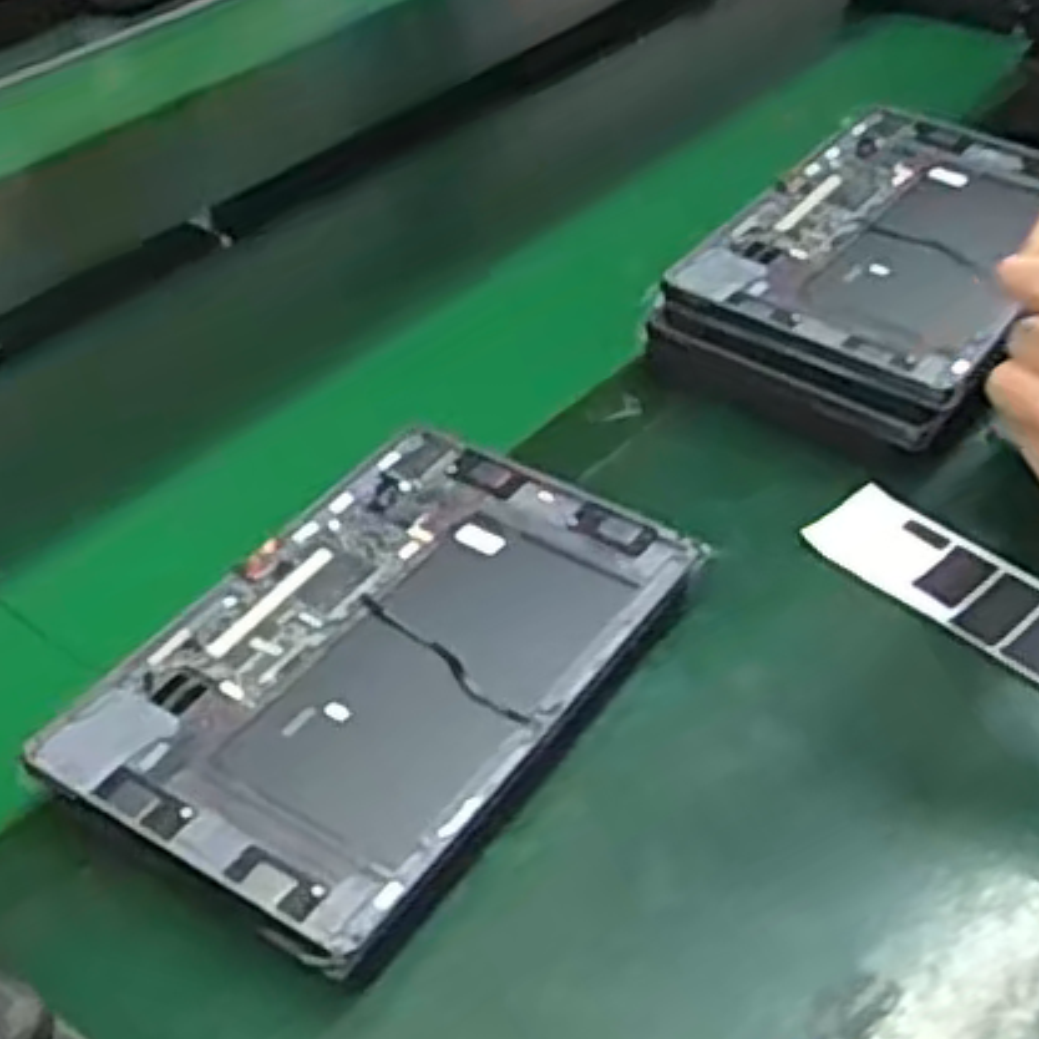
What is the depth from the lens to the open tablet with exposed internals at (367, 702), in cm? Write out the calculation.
Opposite edges: (536, 468), (185, 871)
Actual size parallel to the image plane ≈ 22.8 cm
Apparent size = sqrt((536 - 185)^2 + (871 - 468)^2) = 534 px
Focal length ≈ 1440 px
Distance from the camera = focal length * actual size / apparent size = 1440 * 22.8 / 534 = 61.5 cm
